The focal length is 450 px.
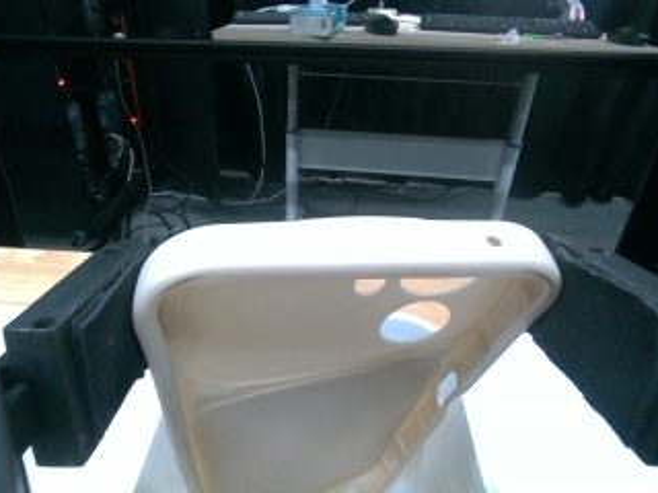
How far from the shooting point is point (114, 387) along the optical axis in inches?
2.99

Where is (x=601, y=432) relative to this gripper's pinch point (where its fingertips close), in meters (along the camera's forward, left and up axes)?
(0.136, -0.144, -0.095)

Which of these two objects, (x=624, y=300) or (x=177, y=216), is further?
(x=177, y=216)

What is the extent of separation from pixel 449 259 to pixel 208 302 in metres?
0.044

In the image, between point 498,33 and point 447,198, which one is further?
point 447,198

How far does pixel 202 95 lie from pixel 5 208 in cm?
70.6

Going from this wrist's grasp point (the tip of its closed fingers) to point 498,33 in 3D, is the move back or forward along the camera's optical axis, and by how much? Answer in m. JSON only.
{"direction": "forward", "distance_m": 1.004}

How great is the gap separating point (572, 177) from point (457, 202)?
55.4 centimetres

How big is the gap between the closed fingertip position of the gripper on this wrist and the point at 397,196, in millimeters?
1903

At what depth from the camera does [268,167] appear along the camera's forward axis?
182.1 cm

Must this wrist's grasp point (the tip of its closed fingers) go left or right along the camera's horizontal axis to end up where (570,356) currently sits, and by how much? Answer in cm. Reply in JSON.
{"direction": "right", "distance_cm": 4.4}

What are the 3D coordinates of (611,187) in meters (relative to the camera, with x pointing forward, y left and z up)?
(2.044, -1.261, 0.262)

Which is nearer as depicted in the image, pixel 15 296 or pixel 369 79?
pixel 15 296

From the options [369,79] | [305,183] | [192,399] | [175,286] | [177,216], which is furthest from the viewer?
[305,183]

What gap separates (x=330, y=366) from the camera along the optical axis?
3.99 inches

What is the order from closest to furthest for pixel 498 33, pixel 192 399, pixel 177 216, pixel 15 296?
pixel 192 399 → pixel 15 296 → pixel 498 33 → pixel 177 216

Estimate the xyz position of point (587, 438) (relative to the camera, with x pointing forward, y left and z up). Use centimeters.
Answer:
(24.5, -13.8, -10.3)

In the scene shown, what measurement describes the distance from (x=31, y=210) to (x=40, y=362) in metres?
1.594

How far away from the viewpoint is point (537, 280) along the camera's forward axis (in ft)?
0.285

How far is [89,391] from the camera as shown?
68 mm

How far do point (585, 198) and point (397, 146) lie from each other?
103.5 centimetres

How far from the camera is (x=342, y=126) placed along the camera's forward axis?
1721 millimetres

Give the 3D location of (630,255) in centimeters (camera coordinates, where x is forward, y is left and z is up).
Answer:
(113.5, -74.5, -2.3)

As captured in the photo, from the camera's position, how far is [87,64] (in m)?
1.635

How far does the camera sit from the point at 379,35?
1.084m

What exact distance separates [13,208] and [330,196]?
115.7 centimetres

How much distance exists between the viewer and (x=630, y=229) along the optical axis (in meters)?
1.097
